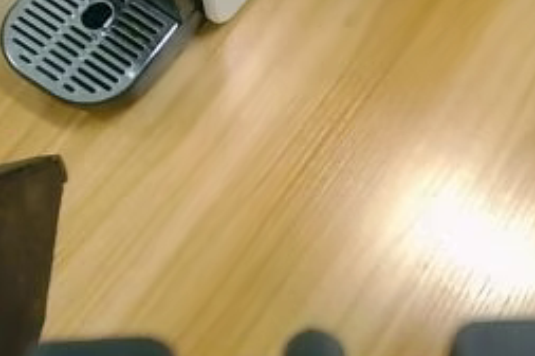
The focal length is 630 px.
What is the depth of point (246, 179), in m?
0.361
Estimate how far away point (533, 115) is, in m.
0.380
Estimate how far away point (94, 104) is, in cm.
34.8
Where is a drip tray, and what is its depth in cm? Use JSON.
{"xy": [83, 34], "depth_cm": 35.4}
